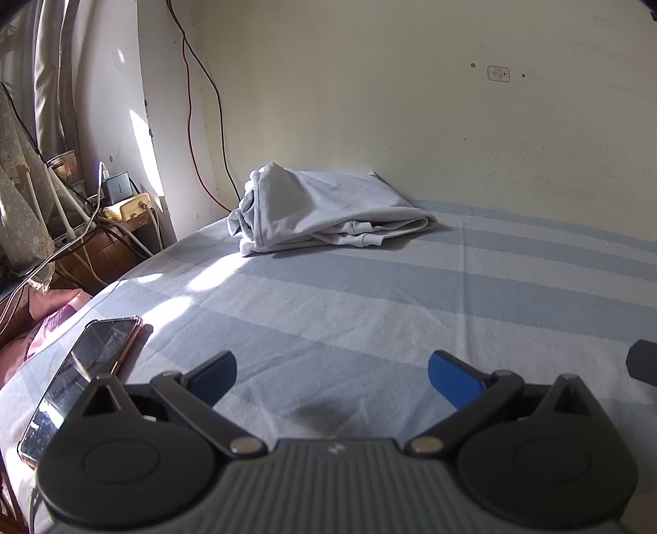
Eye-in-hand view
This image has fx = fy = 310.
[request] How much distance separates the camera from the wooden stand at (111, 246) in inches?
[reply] approx. 17.0 inches
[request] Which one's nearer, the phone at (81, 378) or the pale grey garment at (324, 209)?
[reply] the phone
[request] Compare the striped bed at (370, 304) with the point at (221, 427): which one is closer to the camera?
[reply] the point at (221, 427)
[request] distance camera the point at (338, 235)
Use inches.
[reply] approx. 12.5 inches
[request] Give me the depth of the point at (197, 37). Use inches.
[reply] approx. 16.6 inches
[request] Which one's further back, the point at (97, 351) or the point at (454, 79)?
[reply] the point at (454, 79)
